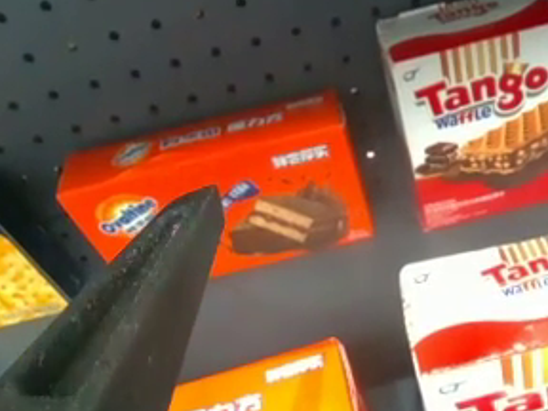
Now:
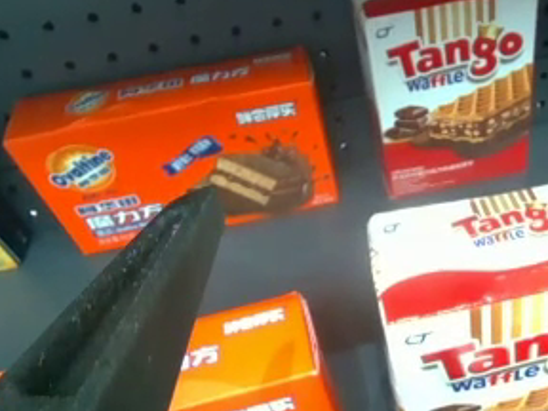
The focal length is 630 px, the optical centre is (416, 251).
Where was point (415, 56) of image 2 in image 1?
[442, 95]
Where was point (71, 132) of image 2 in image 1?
[118, 182]
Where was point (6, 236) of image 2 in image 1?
[60, 279]
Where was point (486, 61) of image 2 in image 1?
[512, 96]
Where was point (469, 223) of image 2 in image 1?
[497, 271]
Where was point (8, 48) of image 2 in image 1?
[59, 107]
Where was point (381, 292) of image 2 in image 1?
[414, 343]
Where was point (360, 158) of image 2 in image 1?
[393, 191]
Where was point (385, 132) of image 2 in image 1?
[416, 168]
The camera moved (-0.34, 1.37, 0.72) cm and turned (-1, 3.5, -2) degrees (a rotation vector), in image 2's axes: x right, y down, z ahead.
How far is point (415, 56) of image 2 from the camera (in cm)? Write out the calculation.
Same point in image 1: (442, 95)
Lens distortion: small
Corrected for the turn = (442, 95) rotated by (1, -3.5, 2) degrees = (409, 84)
Parallax in y = 84 - 56 = 28 px
Pixels from centre = 84 - 251 = -167 px
Depth = (focal length * move down - pixels from centre * move ahead) / parallax = (630 * 1.37 - (-167) * 0.72) / 28 = (863.1 - (-120.24)) / 28 = 983.34 / 28 = 35.1 cm
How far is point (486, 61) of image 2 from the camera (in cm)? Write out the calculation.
Same point in image 1: (512, 96)
Lens distortion: small
Corrected for the turn = (512, 96) rotated by (1, -3.5, 2) degrees = (479, 88)
Parallax in y = 88 - 61 = 27 px
Pixels from centre = 88 - 251 = -163 px
Depth = (focal length * move down - pixels from centre * move ahead) / parallax = (630 * 1.37 - (-163) * 0.72) / 27 = (863.1 - (-117.36)) / 27 = 980.46 / 27 = 36.3 cm
